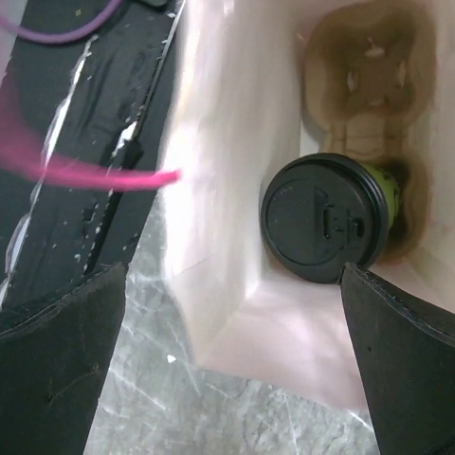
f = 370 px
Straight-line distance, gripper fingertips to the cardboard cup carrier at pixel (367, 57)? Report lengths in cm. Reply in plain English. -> approx 25.9 cm
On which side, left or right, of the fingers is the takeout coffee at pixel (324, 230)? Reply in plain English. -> Hmm, right.
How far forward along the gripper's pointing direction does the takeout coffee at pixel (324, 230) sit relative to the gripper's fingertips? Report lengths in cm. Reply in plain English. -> The takeout coffee at pixel (324, 230): 7.0 cm.
